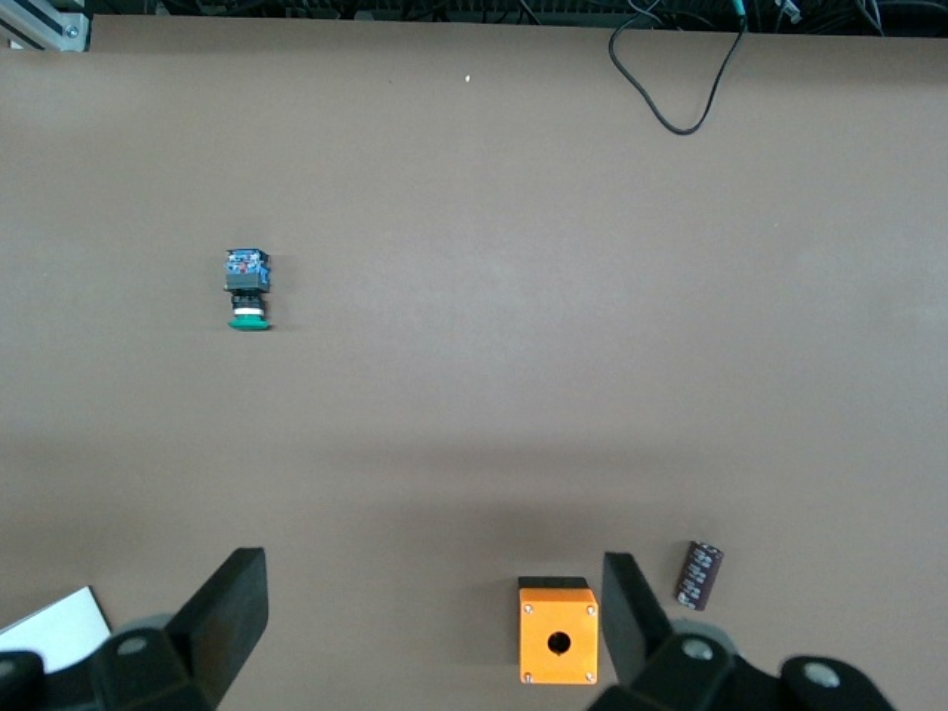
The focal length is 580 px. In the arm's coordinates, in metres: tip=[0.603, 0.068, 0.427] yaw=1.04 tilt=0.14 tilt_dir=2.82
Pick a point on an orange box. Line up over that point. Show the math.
Orange box: pixel (557, 606)
Going straight down, the gripper lands at: (475, 423)
Offset right in the image: about 0.078 m
Offset up in the image: about -0.172 m
Image right, in the arm's axes = (cos(yaw), sin(yaw)) = (cos(1.04), sin(1.04)) = (0.506, 0.862)
Image up, in the arm's axes = (-sin(yaw), cos(yaw)) = (-0.862, 0.506)
Move = offset right * image right + offset up * image up = 0.078 * (0.506, 0.862) + (-0.172) * (-0.862, 0.506) = (0.188, -0.020) m
Target = tip + move = (0.603, 0.068) + (0.188, -0.020) = (0.791, 0.048) m
Distance to move = sqrt(0.188^2 + (-0.020)^2) = 0.189 m
Lined up to begin with (within 0.02 m)? 0.189 >= 0.02, so no
